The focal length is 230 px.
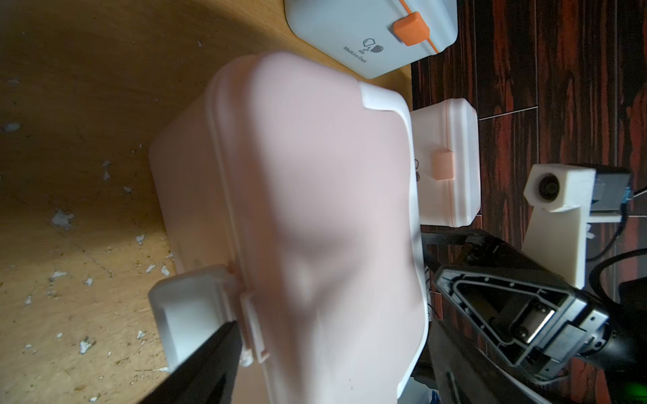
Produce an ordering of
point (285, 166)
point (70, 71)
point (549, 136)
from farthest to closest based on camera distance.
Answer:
point (549, 136)
point (70, 71)
point (285, 166)

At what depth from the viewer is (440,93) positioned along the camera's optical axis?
61.1 centimetres

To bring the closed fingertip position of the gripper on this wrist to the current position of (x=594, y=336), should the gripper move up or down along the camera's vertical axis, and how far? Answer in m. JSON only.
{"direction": "down", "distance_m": 0.031}

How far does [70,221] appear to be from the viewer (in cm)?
14.5

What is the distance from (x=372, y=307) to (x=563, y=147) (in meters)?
0.59

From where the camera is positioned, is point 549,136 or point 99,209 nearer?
point 99,209

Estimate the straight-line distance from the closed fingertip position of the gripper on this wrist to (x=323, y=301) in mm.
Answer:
14

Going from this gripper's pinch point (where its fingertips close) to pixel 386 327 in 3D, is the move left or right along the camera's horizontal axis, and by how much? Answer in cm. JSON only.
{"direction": "right", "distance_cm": 3.6}

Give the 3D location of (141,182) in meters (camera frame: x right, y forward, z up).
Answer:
(-0.144, 0.172, 0.016)

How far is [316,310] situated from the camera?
10.3 cm

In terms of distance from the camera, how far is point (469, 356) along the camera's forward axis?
3.14 inches

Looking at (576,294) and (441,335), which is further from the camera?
(576,294)

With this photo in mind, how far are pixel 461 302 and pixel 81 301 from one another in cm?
27.0

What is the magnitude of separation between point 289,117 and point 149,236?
16.1cm

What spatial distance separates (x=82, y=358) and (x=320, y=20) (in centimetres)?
34.2

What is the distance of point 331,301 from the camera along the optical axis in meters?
0.11

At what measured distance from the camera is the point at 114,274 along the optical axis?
6.30 inches

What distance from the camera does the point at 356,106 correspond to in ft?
0.40

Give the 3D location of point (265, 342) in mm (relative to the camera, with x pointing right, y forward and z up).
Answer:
(-28, 96, -55)

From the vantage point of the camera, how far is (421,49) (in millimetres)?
320

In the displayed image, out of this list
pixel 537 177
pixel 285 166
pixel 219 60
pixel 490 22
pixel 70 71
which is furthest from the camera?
pixel 490 22

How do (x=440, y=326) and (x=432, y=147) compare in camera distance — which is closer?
(x=440, y=326)

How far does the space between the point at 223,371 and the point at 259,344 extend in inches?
1.05

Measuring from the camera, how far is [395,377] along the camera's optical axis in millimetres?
161

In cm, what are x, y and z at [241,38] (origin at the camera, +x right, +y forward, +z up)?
(-9.4, 23.5, 16.2)

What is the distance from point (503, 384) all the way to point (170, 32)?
0.943 ft

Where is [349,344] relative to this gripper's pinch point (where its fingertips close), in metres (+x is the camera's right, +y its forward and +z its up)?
(0.010, 0.026, -0.019)
